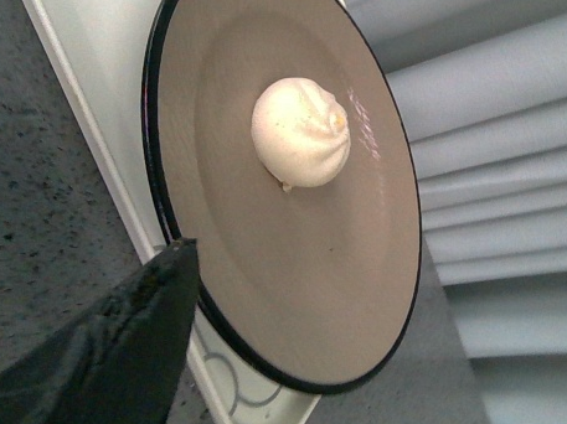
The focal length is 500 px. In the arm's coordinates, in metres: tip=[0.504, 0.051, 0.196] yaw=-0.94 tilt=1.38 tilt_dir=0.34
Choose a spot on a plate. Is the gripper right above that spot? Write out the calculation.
Plate: pixel (309, 270)
Going straight down, the gripper lands at: (10, 352)
Error right in the image ≈ 0.113 m
Error up in the image ≈ 0.068 m
Image right, in the arm's axes = (cos(yaw), sin(yaw)) = (cos(-0.94), sin(-0.94)) = (0.590, -0.808)
Image up, in the arm's axes = (-sin(yaw), cos(yaw)) = (0.808, 0.590)
Move = error right × image right + error up × image up = 0.113 × (0.590, -0.808) + 0.068 × (0.808, 0.590) = (0.122, -0.051) m
Goal = tip + move = (0.504, 0.051) + (0.122, -0.051) = (0.626, 0.000) m
Distance to move = √(0.122² + (-0.051)²) = 0.132 m
Lined up (within 0.02 m)? 0.132 ≥ 0.02, so no
